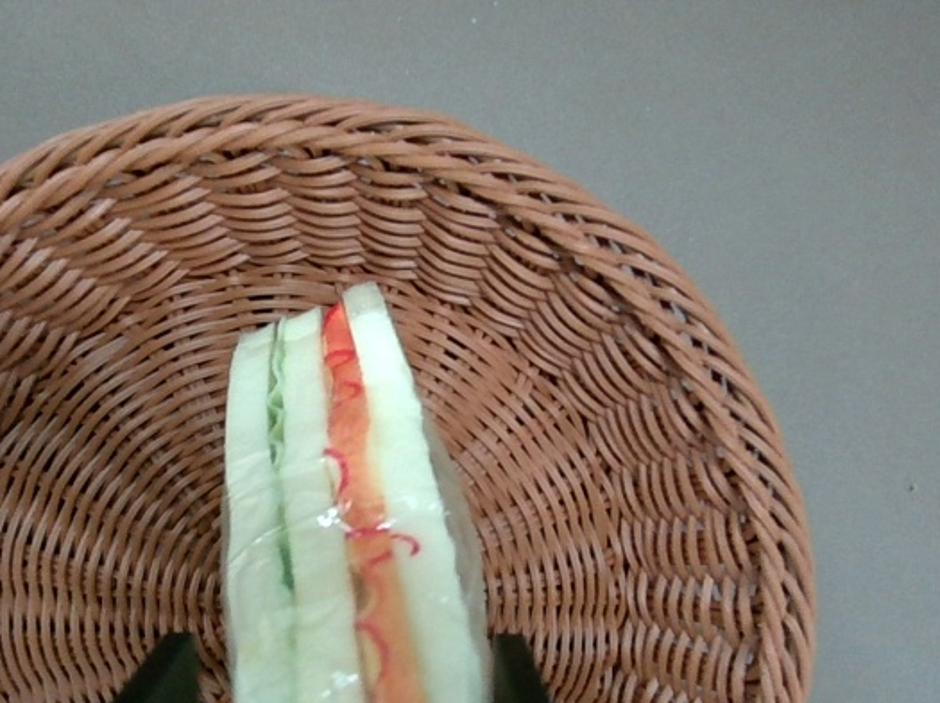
I want to know the distance between the gripper fingertips and the sandwich at 350,610. Measure in inches.
Around 1.3 inches.

